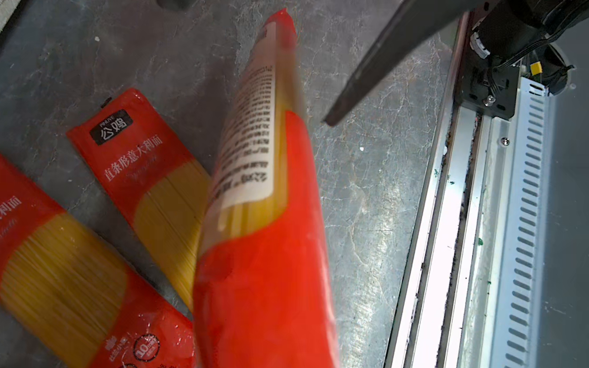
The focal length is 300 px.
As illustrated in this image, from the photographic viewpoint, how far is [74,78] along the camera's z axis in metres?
0.329

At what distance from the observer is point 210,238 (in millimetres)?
61

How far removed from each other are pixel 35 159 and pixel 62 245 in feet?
0.358

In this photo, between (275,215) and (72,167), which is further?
(72,167)

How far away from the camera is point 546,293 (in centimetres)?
33.6

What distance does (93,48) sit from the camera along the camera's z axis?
342 mm

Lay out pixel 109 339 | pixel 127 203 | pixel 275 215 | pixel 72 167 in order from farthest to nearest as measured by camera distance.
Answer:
pixel 72 167 → pixel 127 203 → pixel 109 339 → pixel 275 215

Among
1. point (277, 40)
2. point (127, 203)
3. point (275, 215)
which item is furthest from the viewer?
point (127, 203)

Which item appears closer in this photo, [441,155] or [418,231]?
[418,231]

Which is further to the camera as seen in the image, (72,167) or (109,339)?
(72,167)

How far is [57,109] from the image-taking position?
31.8 cm

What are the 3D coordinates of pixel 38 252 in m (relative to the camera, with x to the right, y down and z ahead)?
(-0.227, 0.056, 0.255)

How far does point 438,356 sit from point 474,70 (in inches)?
12.28

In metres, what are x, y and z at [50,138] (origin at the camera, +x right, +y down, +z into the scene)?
(-0.268, -0.046, 0.308)

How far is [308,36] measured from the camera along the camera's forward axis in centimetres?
38.6

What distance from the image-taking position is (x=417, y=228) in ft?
1.110

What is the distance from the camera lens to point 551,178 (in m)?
0.372

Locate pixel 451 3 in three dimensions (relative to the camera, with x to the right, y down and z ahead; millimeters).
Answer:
(37, -40, 71)

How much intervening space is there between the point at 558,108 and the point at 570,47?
100 mm

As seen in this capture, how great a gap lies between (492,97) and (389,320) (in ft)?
0.906

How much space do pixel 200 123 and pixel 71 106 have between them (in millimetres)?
148

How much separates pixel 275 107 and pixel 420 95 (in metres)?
0.340

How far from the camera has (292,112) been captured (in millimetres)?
99
